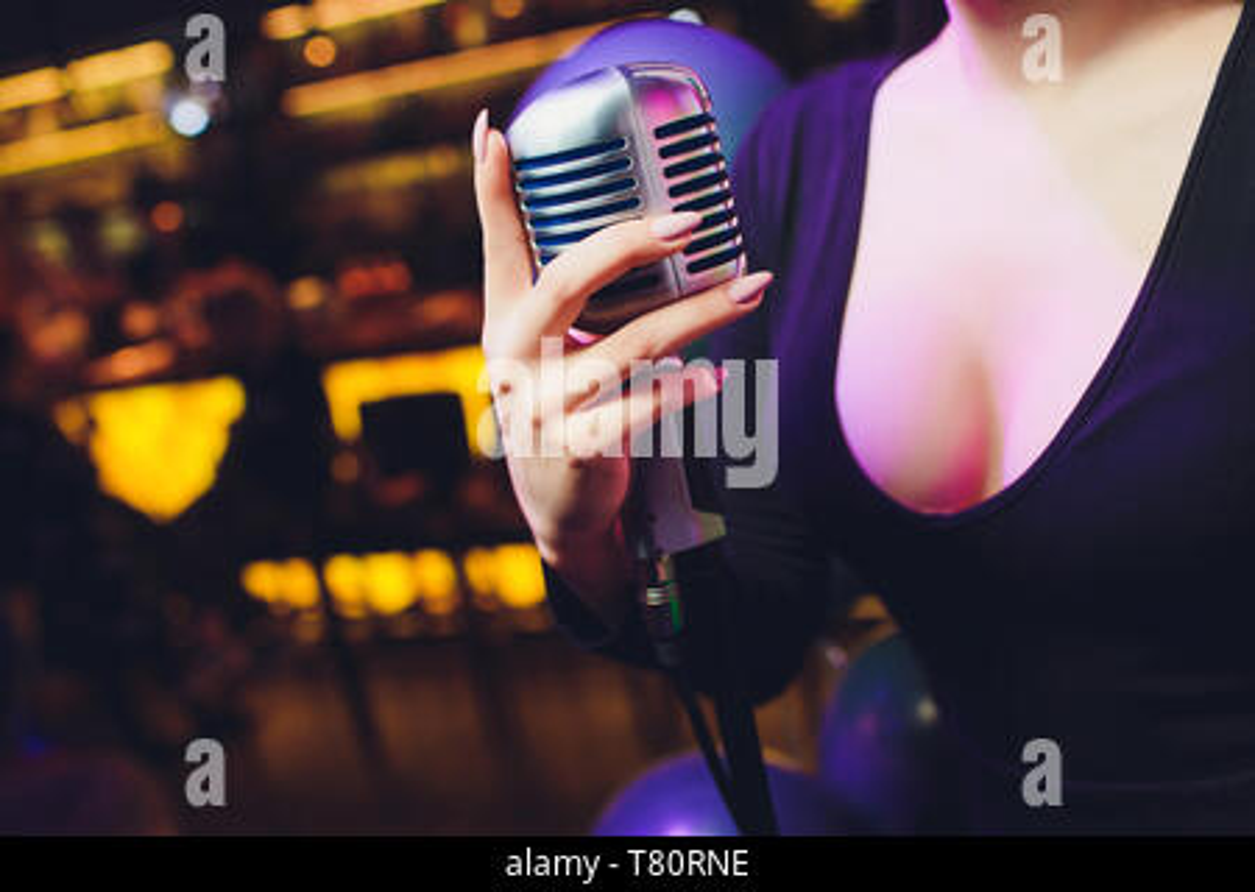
Q: Estimate the distance between the camera and the purple balloon at x=704, y=806. Use a full sentence.
A: Looking through the camera, the purple balloon at x=704, y=806 is about 149 cm away.
Q: From this vantage point, how far off is point x=1086, y=216? Use a full sentence.
A: The distance from the camera to point x=1086, y=216 is 120 cm.
Q: Based on this photo, what's the distance between point x=1086, y=216 and the purple balloon at x=704, y=806? Use a full sentence.
A: Point x=1086, y=216 and the purple balloon at x=704, y=806 sit about 65 cm from each other.
Q: Camera distance of point x=991, y=740? Use a full sentence.
A: From where the picture was taken, point x=991, y=740 is about 129 cm away.
